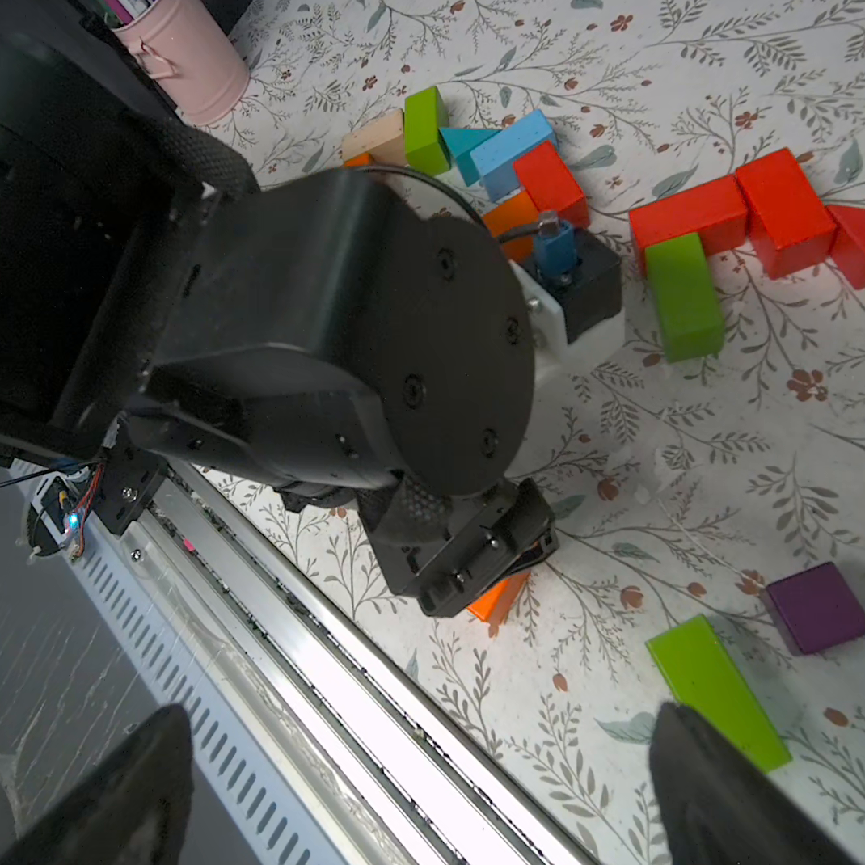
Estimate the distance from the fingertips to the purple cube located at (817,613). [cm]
Distance is 21.8 centimeters.
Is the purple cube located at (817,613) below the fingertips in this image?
No.
